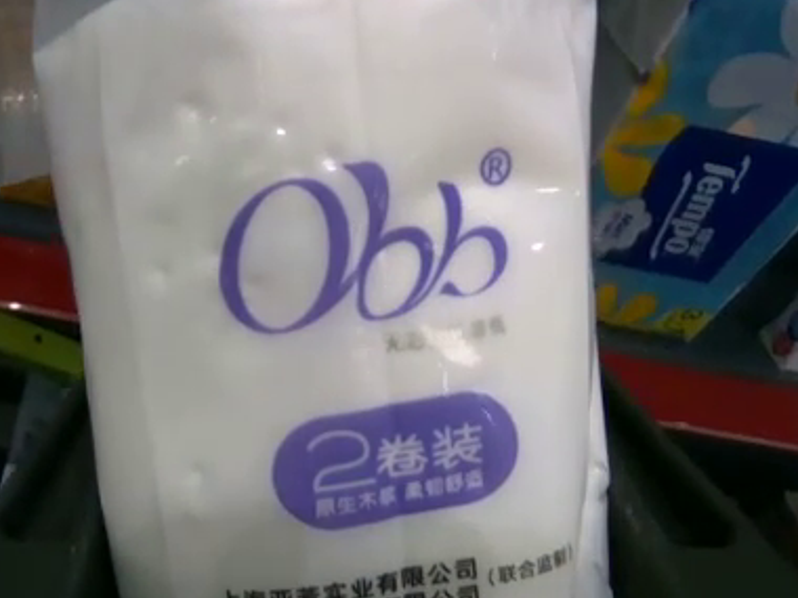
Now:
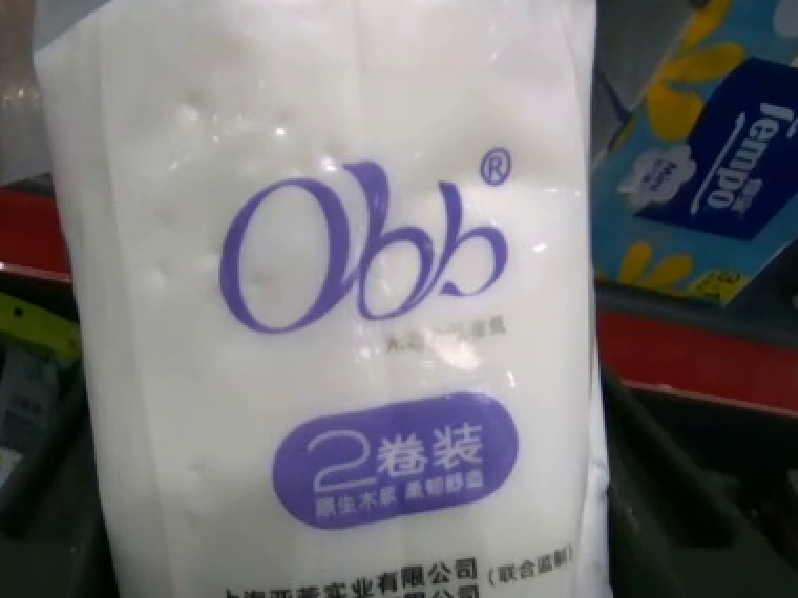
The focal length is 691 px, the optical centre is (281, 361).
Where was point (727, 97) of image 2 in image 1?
[673, 159]
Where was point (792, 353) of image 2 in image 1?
[760, 385]
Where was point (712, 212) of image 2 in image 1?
[670, 257]
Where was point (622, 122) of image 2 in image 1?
hidden
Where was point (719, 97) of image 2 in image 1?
[666, 159]
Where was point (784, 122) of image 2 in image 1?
[727, 179]
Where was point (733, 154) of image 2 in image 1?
[685, 206]
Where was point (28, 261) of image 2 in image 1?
[42, 301]
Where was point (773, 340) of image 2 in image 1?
[739, 373]
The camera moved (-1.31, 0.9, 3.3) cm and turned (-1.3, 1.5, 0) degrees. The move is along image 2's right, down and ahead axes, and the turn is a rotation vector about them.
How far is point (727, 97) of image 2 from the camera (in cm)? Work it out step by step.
Same point in image 1: (673, 159)
Lens distortion: small
Without the rotation = (673, 159) rotated by (1.3, -1.5, 0) degrees = (652, 145)
Shift in x = 652 - 727 = -75 px
Pixels from centre = 652 - 281 = 371 px
Depth = (focal length * move right - pixels from centre * move ahead) / shift = (691 * (-1.31) - 371 * 3.3) / (-75) = (-905.21 - 1224.3) / (-75) = -2129.51 / (-75) = 28.4 cm
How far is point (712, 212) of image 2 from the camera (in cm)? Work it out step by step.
Same point in image 1: (670, 257)
Lens distortion: small
Without the rotation = (670, 257) rotated by (1.3, -1.5, 0) degrees = (648, 243)
Shift in x = 648 - 712 = -64 px
Pixels from centre = 648 - 281 = 367 px
Depth = (focal length * move right - pixels from centre * move ahead) / shift = (691 * (-1.31) - 367 * 3.3) / (-64) = (-905.21 - 1211.1) / (-64) = -2116.31 / (-64) = 33.1 cm
